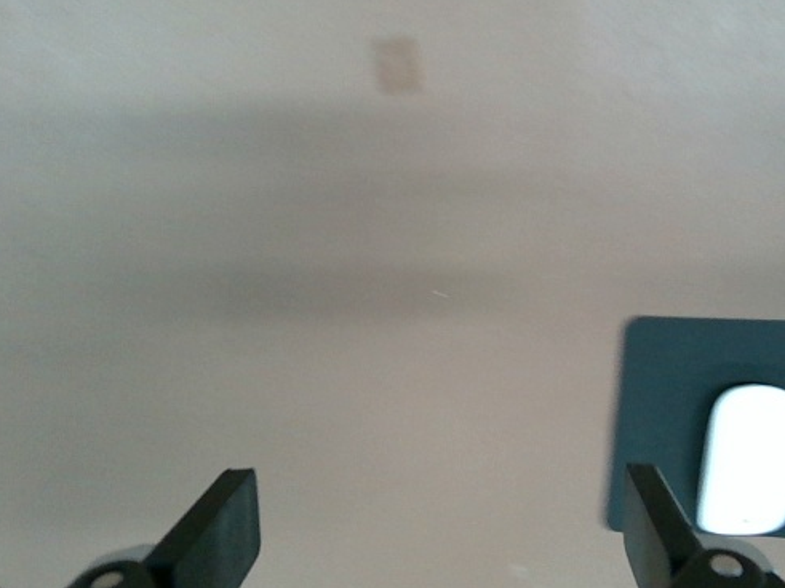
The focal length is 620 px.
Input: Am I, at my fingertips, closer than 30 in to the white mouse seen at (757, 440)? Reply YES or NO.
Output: YES
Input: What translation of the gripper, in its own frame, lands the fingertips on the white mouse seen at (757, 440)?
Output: 7.4 in to the right, 3.4 in down and 9.0 in forward
